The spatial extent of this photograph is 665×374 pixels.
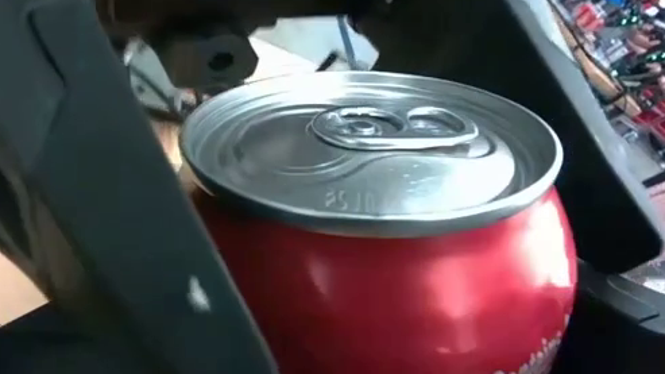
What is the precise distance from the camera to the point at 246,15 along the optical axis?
0.352 ft

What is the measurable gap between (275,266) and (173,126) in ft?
1.330

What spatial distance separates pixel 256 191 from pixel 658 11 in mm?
3941

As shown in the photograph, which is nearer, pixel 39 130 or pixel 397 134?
pixel 39 130

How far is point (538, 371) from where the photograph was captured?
6.7 centimetres

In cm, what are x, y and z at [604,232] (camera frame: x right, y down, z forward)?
(4.8, 0.8, 8.0)

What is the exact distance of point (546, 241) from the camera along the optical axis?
66 millimetres

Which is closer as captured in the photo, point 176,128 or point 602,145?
point 602,145

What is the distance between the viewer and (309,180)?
0.214 ft

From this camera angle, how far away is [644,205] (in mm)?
76

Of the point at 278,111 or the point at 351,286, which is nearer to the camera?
the point at 351,286

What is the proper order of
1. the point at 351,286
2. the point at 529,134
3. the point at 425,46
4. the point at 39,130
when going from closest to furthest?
the point at 39,130
the point at 351,286
the point at 529,134
the point at 425,46

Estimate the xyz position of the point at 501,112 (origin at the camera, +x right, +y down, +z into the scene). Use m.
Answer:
(0.032, -0.014, 0.084)

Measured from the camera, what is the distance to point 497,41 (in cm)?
8.8

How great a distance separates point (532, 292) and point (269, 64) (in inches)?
22.23

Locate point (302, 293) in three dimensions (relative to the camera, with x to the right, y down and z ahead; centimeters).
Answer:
(-0.4, 1.4, 5.9)

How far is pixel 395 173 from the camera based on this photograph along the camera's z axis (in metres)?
0.067

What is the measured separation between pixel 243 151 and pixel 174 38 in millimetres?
51

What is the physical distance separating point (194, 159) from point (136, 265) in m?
0.029

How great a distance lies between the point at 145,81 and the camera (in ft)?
1.334

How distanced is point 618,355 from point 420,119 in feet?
0.155

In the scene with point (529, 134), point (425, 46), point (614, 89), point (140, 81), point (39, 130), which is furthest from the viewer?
point (614, 89)

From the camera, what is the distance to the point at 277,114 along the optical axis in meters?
0.081
